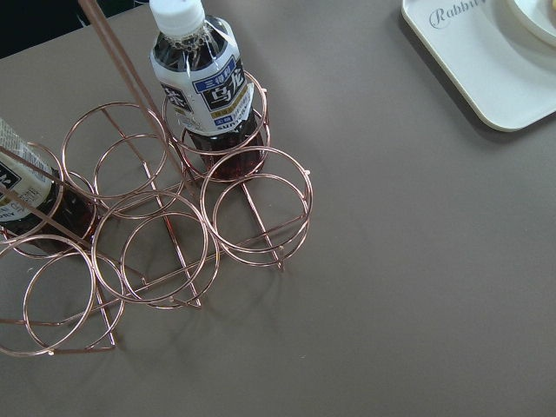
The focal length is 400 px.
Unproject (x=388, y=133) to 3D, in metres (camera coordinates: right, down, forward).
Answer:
(0.123, -0.087, 0.452)

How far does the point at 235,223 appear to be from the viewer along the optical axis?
0.42 meters

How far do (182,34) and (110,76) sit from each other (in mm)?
272

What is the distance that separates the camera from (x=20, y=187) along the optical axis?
0.29 meters

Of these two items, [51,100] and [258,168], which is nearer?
[258,168]

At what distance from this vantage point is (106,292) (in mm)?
403

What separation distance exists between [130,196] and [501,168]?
395 millimetres

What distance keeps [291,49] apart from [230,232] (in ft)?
0.77

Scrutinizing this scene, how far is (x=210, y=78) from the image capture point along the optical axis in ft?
0.89

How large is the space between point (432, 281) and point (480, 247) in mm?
64

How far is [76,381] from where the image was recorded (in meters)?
0.38

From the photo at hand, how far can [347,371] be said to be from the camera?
1.239ft

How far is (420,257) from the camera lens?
1.343 ft

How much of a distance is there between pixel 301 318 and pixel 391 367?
0.309 feet

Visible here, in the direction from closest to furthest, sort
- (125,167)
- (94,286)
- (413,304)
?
1. (94,286)
2. (413,304)
3. (125,167)

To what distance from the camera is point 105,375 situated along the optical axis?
380 millimetres

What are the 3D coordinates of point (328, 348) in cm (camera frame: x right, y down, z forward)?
(4.8, 13.1, 38.4)

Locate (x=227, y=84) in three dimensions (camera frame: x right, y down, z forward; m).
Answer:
(-0.036, -0.089, 0.285)

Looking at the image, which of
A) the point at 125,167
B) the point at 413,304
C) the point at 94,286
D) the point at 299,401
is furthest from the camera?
the point at 125,167

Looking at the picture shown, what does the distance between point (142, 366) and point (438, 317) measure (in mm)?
286

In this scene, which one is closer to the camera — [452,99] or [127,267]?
[127,267]

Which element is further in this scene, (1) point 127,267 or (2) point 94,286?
(1) point 127,267

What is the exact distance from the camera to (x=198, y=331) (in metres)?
0.39
